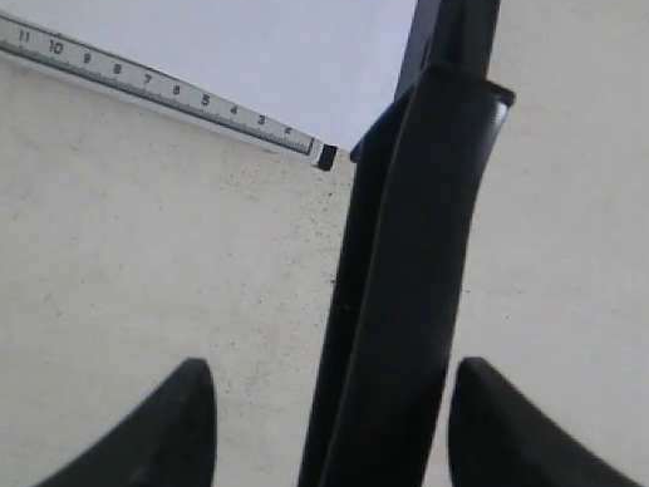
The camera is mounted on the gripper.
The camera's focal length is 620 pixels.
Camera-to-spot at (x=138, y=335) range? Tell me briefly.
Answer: Depth: 263mm.
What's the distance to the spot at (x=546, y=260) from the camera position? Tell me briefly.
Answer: Estimated at 283mm.
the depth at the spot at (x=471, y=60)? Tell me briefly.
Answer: Around 127mm.
